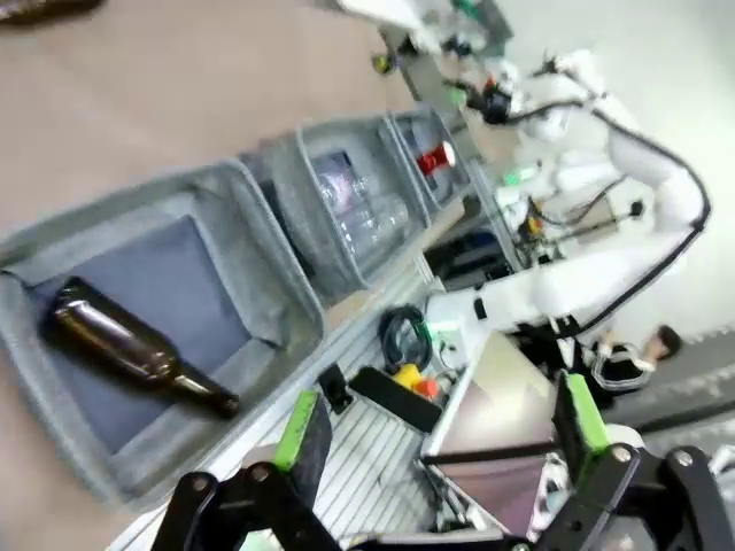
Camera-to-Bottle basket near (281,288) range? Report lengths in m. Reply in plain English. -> Depth: 0.455 meters.
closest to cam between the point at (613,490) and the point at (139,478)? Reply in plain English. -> The point at (613,490) is nearer.
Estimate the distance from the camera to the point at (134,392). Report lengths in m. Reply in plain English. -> Approximately 0.324 meters.
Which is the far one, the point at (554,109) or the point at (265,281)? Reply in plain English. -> The point at (554,109).
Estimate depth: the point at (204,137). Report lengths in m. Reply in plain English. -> Approximately 0.472 meters.
